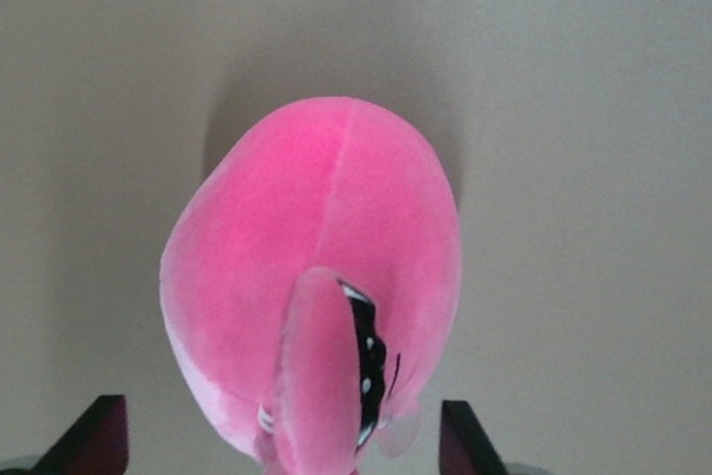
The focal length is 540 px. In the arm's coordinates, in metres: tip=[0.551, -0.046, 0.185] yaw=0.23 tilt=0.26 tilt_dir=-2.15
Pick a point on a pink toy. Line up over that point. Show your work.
Pink toy: pixel (312, 262)
Where the gripper would land: (284, 433)
Gap right in the image: about 0.003 m
Gap up in the image: about 0.044 m
Image right, in the arm's axes = (cos(yaw), sin(yaw)) = (cos(0.23), sin(0.23)) = (0.974, 0.228)
Image up, in the arm's axes = (-sin(yaw), cos(yaw)) = (-0.228, 0.974)
Move = gap right * image right + gap up * image up = 0.003 * (0.974, 0.228) + 0.044 * (-0.228, 0.974) = (-0.007, 0.044) m
New position = tip + move = (0.551, -0.046) + (-0.007, 0.044) = (0.544, -0.002) m
Length of the move = sqrt((-0.007)^2 + 0.044^2) = 0.045 m
Lined up before the move (within 0.02 m)? 0.045 >= 0.02, so no
